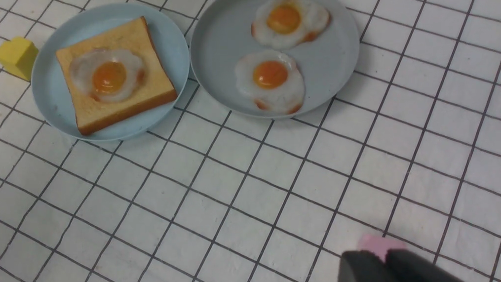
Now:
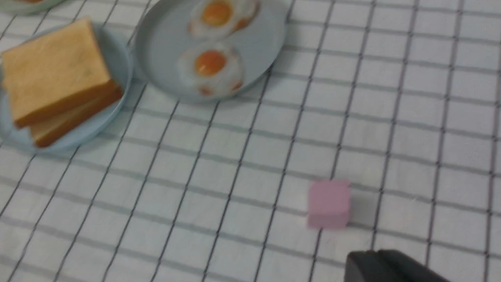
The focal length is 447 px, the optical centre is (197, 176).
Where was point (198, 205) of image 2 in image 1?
[240, 227]
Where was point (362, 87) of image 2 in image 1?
[432, 134]
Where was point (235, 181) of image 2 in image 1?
[282, 210]
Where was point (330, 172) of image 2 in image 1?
[385, 222]
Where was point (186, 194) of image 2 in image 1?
[230, 213]
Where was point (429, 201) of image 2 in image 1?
[484, 276]
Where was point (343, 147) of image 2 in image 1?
[403, 198]
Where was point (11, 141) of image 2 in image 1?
[54, 121]
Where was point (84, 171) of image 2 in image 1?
[127, 166]
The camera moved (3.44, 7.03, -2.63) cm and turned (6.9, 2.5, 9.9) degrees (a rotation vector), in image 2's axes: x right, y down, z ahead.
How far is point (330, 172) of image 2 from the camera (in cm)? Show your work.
In image 1: (385, 222)
Lens distortion: small
Corrected for the turn = (385, 222) rotated by (-6.9, -2.5, -9.9) degrees = (375, 244)
Parallax in y = 244 - 172 = 72 px
Pixels from centre = 244 - 176 = 68 px
Depth = (focal length * move down - pixels from centre * move ahead) / parallax = (447 * 7.03 - 68 * (-2.63)) / 72 = (3142.41 - (-178.84)) / 72 = 3321.25 / 72 = 46.1 cm
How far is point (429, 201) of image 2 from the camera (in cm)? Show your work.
In image 1: (484, 276)
Lens distortion: small
Corrected for the turn = (484, 276) rotated by (-6.9, -2.5, -9.9) degrees = (482, 280)
Parallax in y = 280 - 201 = 79 px
Pixels from centre = 280 - 176 = 104 px
Depth = (focal length * move down - pixels from centre * move ahead) / parallax = (447 * 7.03 - 104 * (-2.63)) / 79 = (3142.41 - (-273.52)) / 79 = 3415.93 / 79 = 43.2 cm
